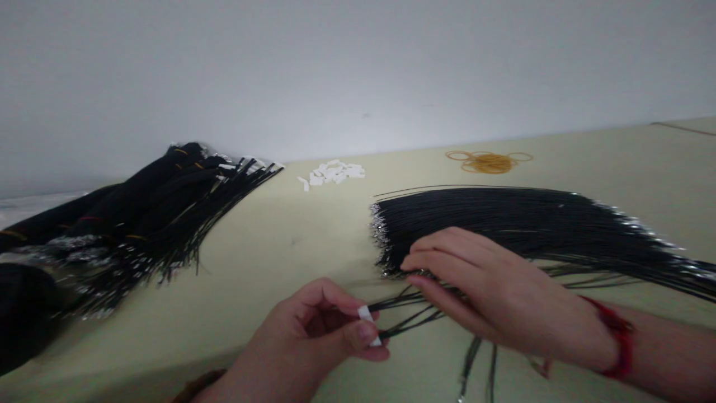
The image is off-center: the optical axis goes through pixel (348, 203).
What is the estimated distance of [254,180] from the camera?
15.52 inches

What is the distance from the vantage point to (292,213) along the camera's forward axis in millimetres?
302

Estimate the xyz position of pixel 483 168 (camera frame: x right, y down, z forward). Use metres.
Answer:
(0.264, -0.090, 0.347)

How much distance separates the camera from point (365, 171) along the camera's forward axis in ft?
1.260

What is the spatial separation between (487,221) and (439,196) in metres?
0.081

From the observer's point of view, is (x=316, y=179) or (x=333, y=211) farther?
(x=316, y=179)

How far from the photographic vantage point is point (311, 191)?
1.136 ft

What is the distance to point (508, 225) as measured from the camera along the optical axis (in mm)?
231

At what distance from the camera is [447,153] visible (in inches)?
16.39

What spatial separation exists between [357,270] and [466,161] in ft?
1.189

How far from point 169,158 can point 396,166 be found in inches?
19.19

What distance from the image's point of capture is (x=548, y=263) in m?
0.193

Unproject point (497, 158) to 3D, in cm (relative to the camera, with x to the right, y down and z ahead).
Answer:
(30.3, -12.2, 36.1)

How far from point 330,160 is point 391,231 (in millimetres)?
290

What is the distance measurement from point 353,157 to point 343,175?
98 mm

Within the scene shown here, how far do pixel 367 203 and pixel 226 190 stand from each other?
291 mm

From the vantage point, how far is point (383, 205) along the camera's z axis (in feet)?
0.954

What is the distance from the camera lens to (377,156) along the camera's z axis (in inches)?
17.04

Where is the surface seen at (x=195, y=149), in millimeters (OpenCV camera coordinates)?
(-338, -157, 393)
